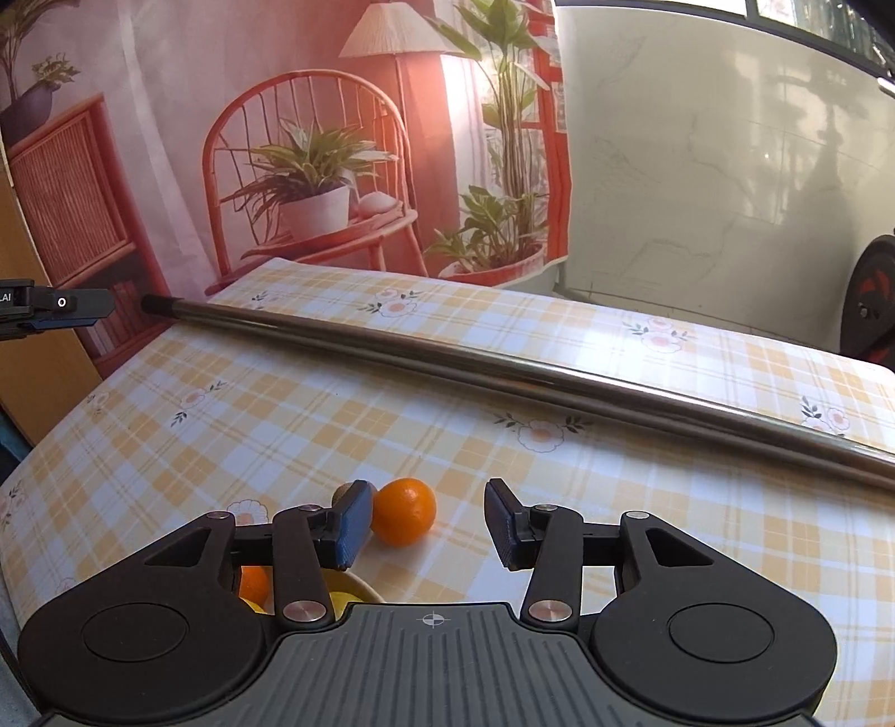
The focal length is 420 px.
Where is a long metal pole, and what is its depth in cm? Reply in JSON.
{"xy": [756, 435], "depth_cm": 21.2}
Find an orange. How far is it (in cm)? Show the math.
Location: (405, 503)
Edge pixels: (401, 546), (407, 477)
Size in pixels = √((407 - 401)² + (546 - 477)²) = 69 px
Physical size ≈ 3.8 cm
Depth = focal length × physical size / size in pixels = 420 × 3.8 / 69 = 23.1 cm
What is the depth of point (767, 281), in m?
0.960
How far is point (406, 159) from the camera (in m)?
0.759
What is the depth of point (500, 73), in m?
0.739
